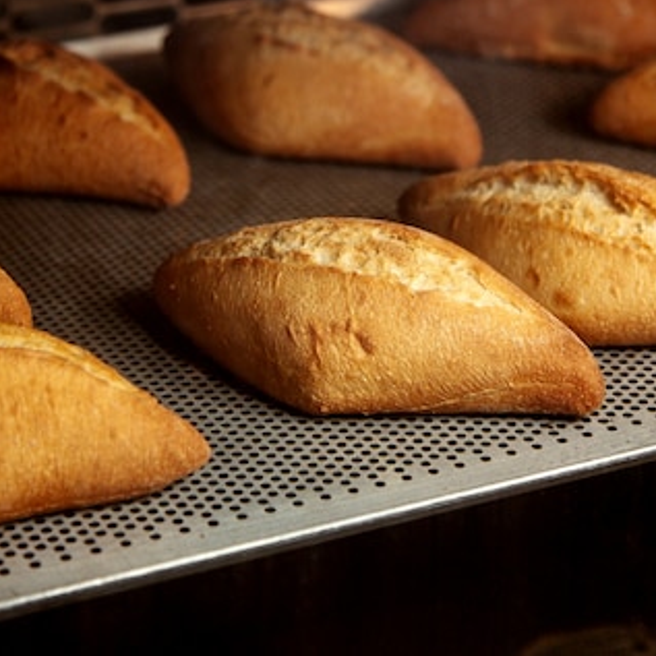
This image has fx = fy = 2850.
How far does the dark browned bread loaf near (590, 3) lie from the point of view of this shot? 119.7 centimeters
